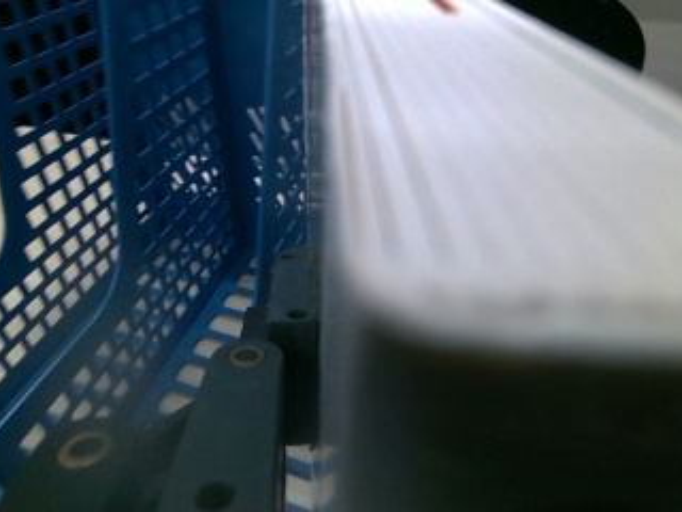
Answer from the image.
Query: Estimate the camera's range to pixel (135,414). Answer in a sentence.
Result: Along the camera's viewing axis, pixel (135,414) is 288 mm out.
Query: the depth at pixel (222,312)? Answer in a sentence.
Result: The estimated depth of pixel (222,312) from the camera is 356 mm.
Query: How much further from the camera does pixel (165,382) appear to be than pixel (20,201)? Answer in a sentence.
Result: Compared with pixel (20,201), pixel (165,382) is farther from the lens by 44 mm.
Query: Looking at this photo, what's the depth of pixel (7,429)? Answer in a sentence.
Result: The range from the camera to pixel (7,429) is 197 mm.
Query: Which sits in front relative to the camera, pixel (22,340) or pixel (197,272)? Answer in a sentence.
Result: Comparing pixel (22,340) with pixel (197,272), the nearer to the camera is pixel (22,340).
Query: Checking: how far is pixel (20,201) from pixel (222,312)? Answer in a sentence.
Result: A straight line from pixel (20,201) to pixel (222,312) would be 157 mm long.
